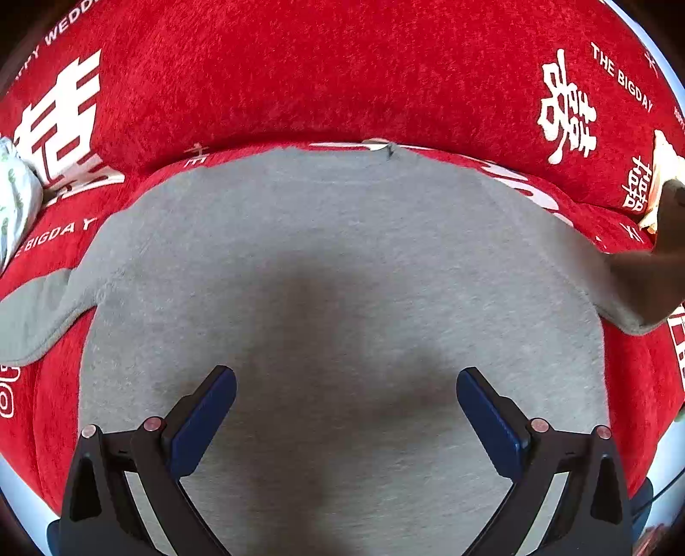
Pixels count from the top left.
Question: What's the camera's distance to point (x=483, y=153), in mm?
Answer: 315

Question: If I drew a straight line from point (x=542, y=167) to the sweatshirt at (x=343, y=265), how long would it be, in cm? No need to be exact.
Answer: 40

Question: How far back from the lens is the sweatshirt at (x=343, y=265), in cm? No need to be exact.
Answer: 17

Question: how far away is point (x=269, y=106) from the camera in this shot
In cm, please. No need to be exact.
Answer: 24

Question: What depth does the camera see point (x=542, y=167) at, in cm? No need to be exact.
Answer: 31

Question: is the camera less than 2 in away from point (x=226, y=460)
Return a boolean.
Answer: False

